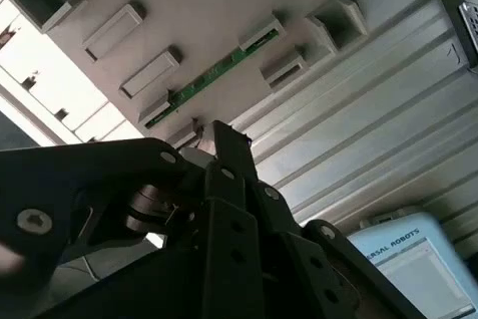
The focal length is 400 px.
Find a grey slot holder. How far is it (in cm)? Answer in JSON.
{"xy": [128, 18], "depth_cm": 31.6}
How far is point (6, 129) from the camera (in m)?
1.293
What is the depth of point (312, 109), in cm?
37.4
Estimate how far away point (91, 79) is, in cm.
35.1
